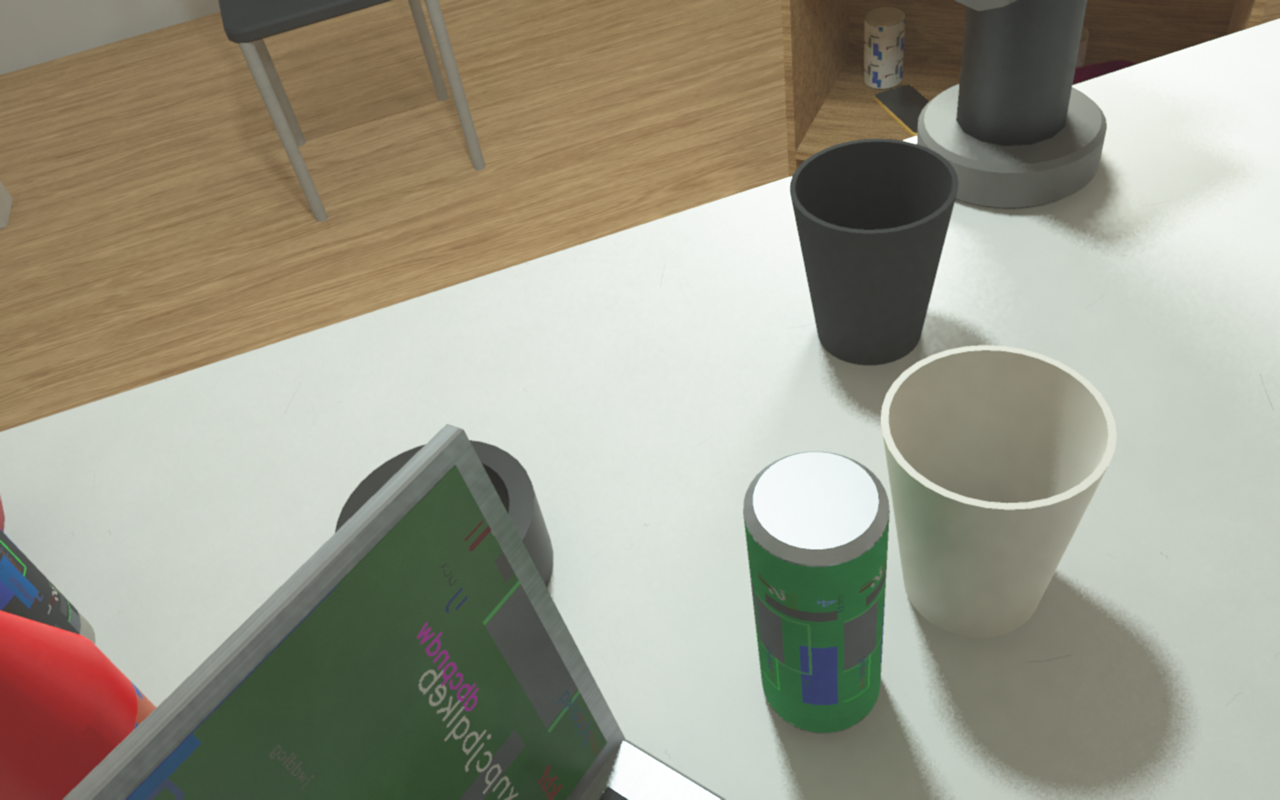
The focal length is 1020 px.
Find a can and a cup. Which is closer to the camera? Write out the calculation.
Can: pixel (818, 587), depth ≈ 36.7 cm
Cup: pixel (990, 454), depth ≈ 47.9 cm
Comparison: 36.7 < 47.9
Closer: can
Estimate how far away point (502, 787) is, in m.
0.39
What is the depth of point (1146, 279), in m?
0.62
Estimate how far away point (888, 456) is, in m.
0.42
